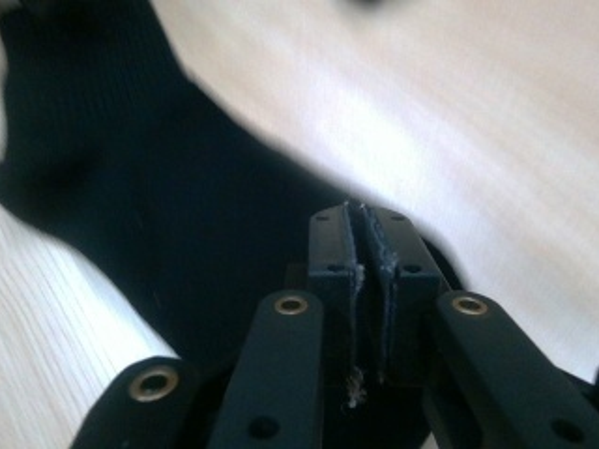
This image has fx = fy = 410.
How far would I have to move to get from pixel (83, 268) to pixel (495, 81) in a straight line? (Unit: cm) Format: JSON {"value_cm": 18.8}
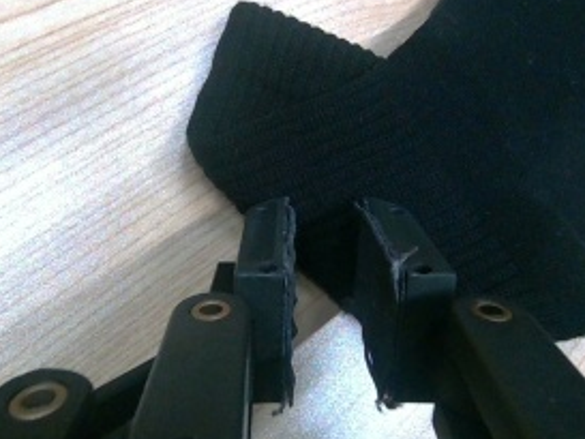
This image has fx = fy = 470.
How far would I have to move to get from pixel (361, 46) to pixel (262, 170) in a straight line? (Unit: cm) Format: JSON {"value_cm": 5.2}
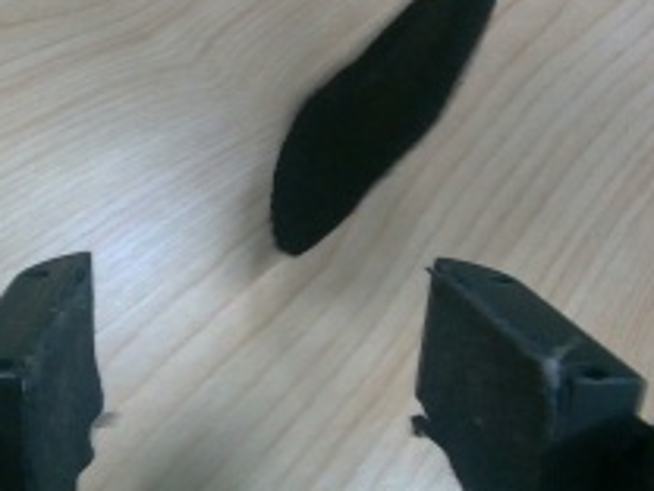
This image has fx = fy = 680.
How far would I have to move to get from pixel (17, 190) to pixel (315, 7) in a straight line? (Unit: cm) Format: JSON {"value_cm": 12.6}
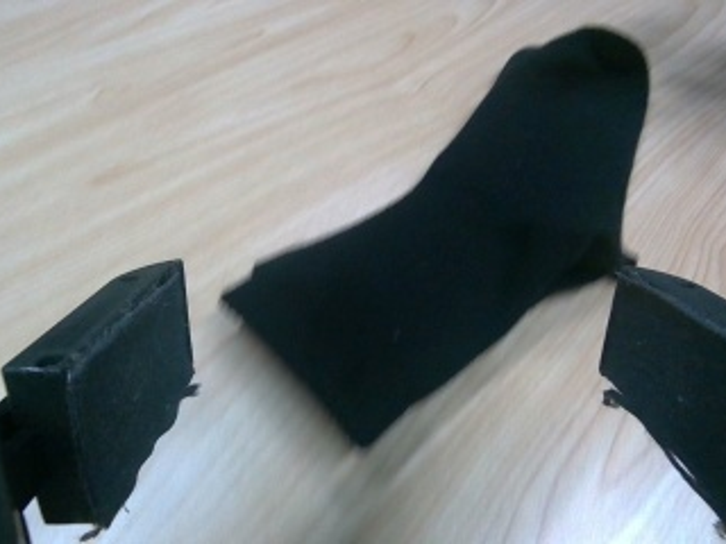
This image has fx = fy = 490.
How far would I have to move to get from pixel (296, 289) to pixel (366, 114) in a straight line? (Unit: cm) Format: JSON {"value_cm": 12.3}
